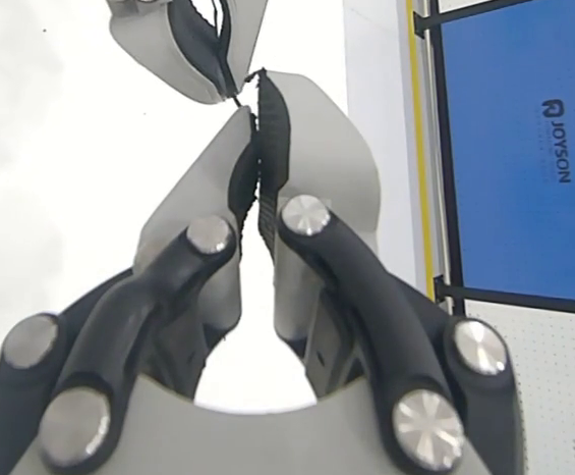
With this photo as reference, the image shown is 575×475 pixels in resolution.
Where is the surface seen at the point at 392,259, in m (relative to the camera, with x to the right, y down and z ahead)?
(0.455, 0.060, 2.061)

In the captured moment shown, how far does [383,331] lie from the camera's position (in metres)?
0.073

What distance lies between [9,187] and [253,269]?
0.227 m

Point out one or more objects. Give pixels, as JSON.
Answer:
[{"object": "thin black zip tie", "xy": [214, 3]}]

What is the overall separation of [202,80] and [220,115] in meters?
0.257

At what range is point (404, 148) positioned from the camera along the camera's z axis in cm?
216.3

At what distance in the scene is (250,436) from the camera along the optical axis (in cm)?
6.8

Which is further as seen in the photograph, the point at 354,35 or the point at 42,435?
the point at 354,35

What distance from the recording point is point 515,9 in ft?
6.873

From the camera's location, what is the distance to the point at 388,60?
204.9 centimetres

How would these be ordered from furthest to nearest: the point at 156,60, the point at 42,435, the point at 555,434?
1. the point at 555,434
2. the point at 156,60
3. the point at 42,435

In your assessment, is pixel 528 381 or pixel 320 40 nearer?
pixel 320 40

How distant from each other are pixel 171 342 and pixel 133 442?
0.018m

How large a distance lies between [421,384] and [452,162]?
2.452 metres

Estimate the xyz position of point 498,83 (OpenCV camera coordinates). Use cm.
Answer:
(105.0, -76.8, 217.7)

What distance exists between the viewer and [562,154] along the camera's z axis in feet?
6.703

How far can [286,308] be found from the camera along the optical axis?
95mm

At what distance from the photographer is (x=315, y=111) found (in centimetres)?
10.4
